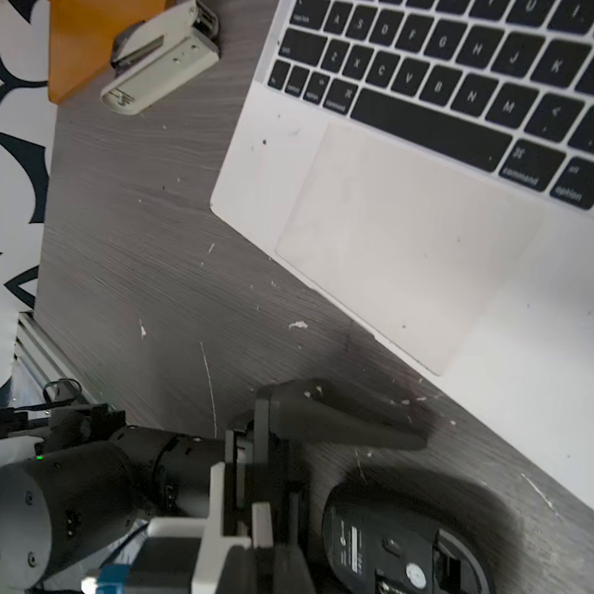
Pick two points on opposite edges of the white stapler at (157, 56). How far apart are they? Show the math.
Physical span ≈ 6.5 cm
Edge pixels: (137, 24), (177, 87)
Span in pixels = sqrt((177 - 137)^2 + (87 - 24)^2) = 75 px
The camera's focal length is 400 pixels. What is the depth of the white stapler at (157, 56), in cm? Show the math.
Depth = focal length * physical span / span in pixels = 400 * 6.5 / 75 = 34.7 cm
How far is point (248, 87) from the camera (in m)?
0.32
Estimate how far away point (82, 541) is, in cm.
20.8
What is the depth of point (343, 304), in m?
0.25
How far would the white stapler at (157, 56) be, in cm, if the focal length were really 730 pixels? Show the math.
Depth = focal length * physical span / span in pixels = 730 * 6.5 / 75 = 63.3 cm
